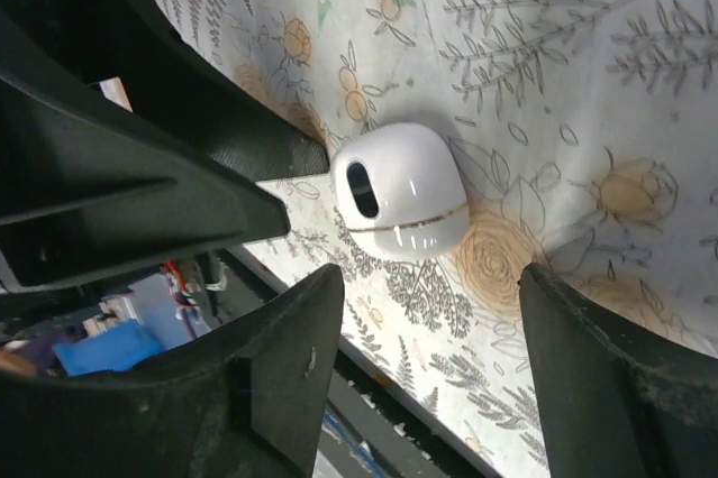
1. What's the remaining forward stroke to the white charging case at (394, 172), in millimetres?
approximately 22 millimetres
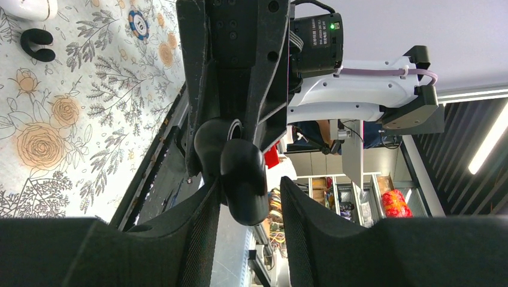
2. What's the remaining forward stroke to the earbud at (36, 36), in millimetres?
approximately 127 millimetres
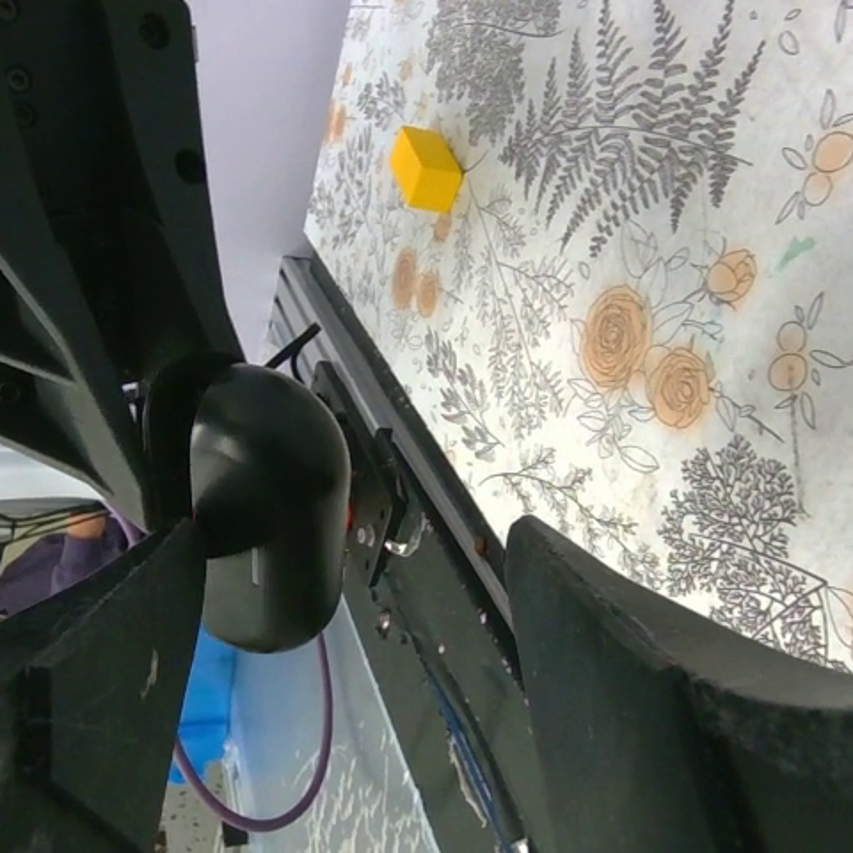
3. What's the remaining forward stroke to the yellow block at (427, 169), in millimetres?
approximately 291 millimetres
